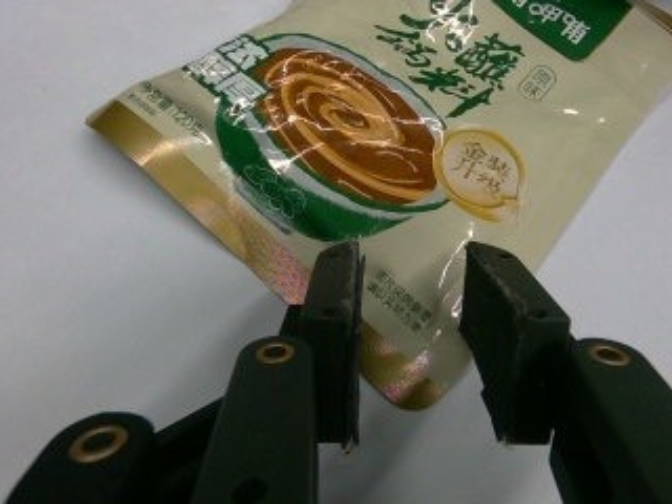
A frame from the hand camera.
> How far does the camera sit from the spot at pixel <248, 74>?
13.1 centimetres
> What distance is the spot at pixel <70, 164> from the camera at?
14.0 centimetres
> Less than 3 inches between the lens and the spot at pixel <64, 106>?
no
